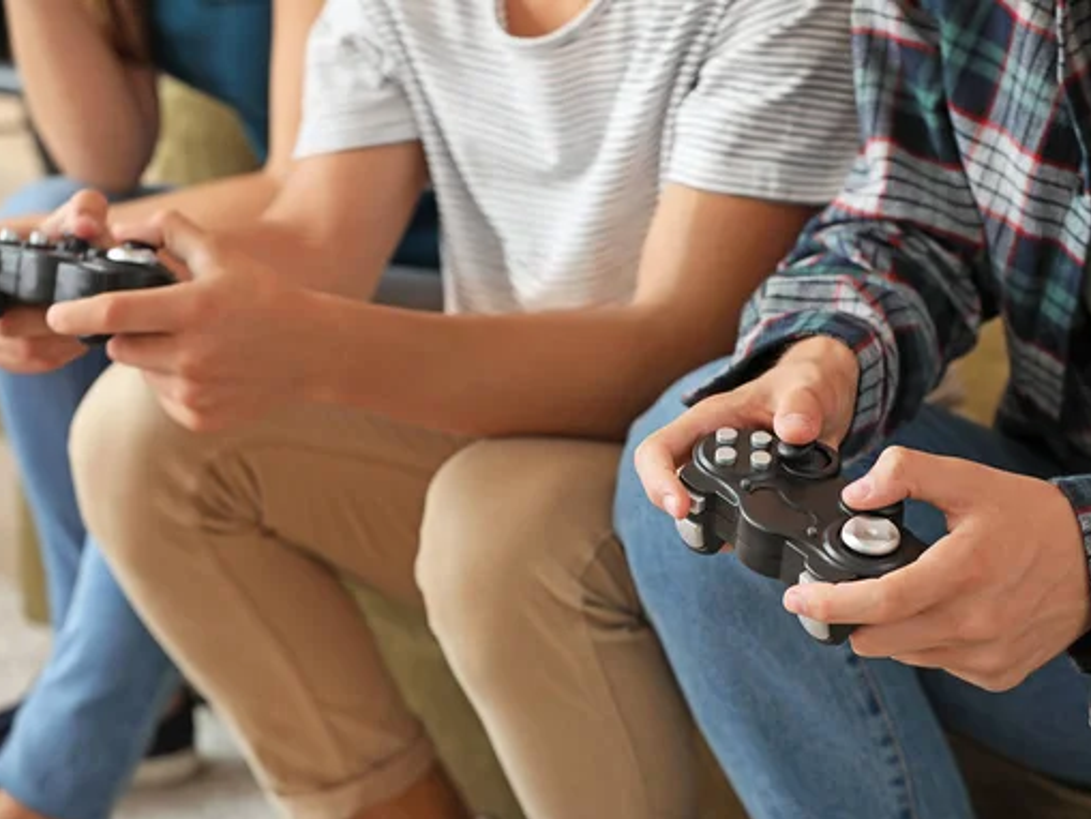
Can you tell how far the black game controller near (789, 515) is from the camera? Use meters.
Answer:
around 1.31 m
